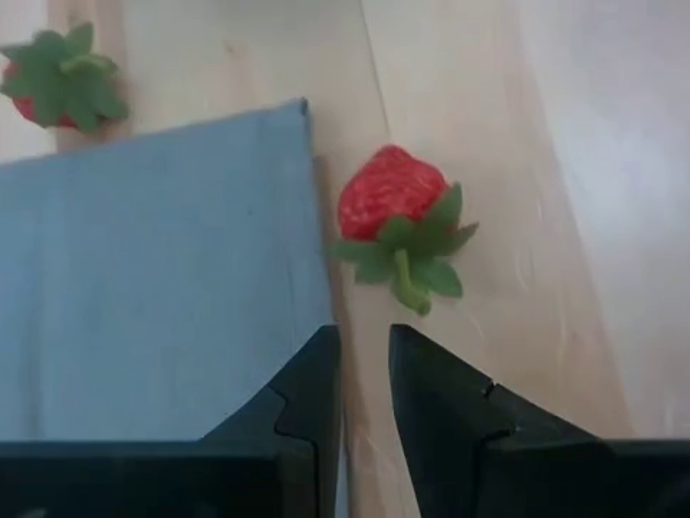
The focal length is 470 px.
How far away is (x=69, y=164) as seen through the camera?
0.182 metres

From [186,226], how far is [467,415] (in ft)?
0.416

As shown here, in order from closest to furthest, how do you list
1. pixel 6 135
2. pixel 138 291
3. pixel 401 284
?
pixel 401 284, pixel 138 291, pixel 6 135

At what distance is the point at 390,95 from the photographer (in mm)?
150

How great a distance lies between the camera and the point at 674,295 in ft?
0.404

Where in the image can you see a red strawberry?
[398,209]

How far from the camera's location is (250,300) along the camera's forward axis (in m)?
0.152

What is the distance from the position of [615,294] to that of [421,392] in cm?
7.7

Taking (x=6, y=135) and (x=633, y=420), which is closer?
(x=633, y=420)

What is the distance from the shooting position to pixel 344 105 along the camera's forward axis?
15.4 centimetres

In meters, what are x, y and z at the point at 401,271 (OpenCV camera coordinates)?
(0.014, 0.003, 0.118)

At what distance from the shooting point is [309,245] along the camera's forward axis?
14.9 centimetres

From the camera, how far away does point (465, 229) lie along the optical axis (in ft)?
0.456

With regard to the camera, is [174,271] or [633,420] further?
[174,271]

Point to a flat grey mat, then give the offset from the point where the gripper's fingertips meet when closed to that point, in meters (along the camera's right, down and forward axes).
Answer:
(76, 289), offset (-0.108, -0.007, 0.064)

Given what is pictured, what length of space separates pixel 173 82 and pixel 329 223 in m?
0.086

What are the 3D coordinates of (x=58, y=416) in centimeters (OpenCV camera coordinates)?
(-10.9, 6.0, 17.0)

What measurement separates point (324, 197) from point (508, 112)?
0.199ft

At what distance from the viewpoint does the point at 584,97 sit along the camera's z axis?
0.439 feet
